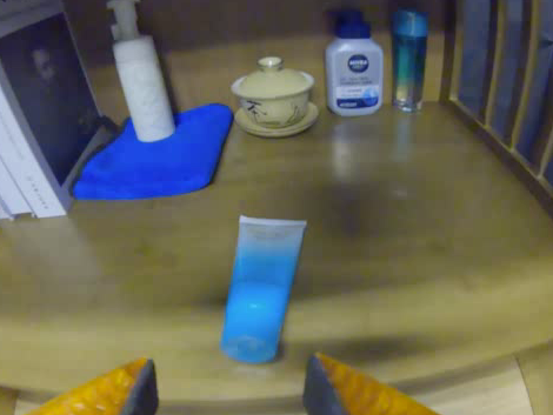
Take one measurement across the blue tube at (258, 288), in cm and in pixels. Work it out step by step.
Real size: about 3.5 cm
Endpoints: (231, 284), (290, 294)
Size in pixels = sqrt((290 - 231)^2 + (294 - 284)^2) = 60 px
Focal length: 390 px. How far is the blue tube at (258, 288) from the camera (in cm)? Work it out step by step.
Distance from the camera = focal length * real size / size in pixels = 390 * 3.5 / 60 = 22.8 cm
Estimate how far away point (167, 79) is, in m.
0.403
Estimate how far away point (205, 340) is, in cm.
22.4
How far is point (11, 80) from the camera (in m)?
0.255
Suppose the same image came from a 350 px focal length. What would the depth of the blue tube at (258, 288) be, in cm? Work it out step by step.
Distance from the camera = focal length * real size / size in pixels = 350 * 3.5 / 60 = 20.4 cm
